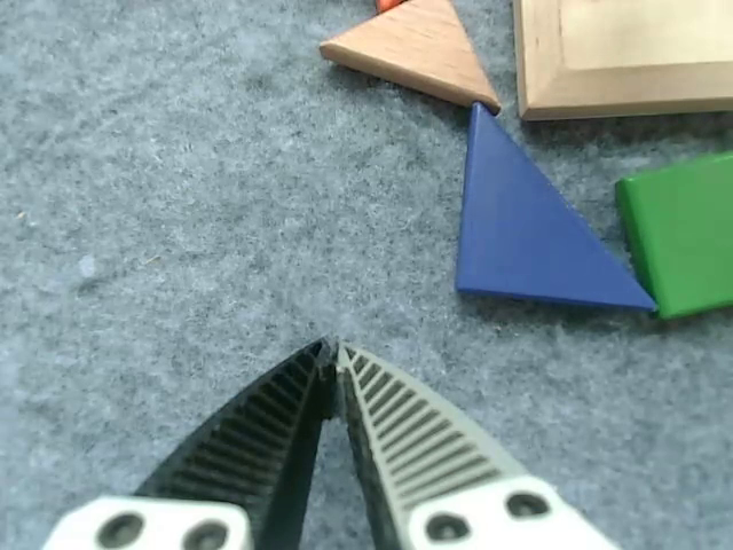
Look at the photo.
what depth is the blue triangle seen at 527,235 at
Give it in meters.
0.122 meters
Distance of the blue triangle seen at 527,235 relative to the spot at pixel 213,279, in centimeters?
8.0 centimeters
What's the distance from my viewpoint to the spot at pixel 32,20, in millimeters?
144 millimeters
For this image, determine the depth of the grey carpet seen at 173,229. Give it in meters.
0.138 meters
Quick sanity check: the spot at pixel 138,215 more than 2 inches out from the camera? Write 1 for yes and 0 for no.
1
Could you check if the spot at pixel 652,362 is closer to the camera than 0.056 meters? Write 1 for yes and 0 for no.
0
